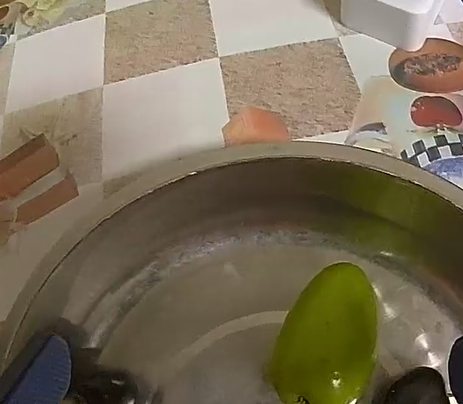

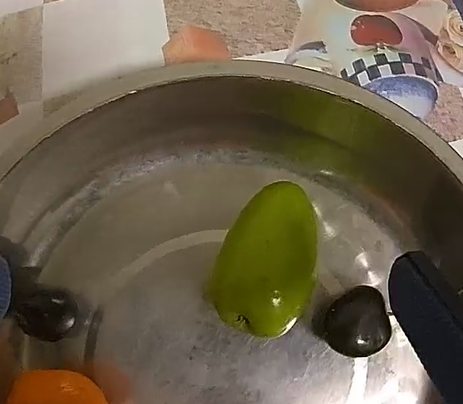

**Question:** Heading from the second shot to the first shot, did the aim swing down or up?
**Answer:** up

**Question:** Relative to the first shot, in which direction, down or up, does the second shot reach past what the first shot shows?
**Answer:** down

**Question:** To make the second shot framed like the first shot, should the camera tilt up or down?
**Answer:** up

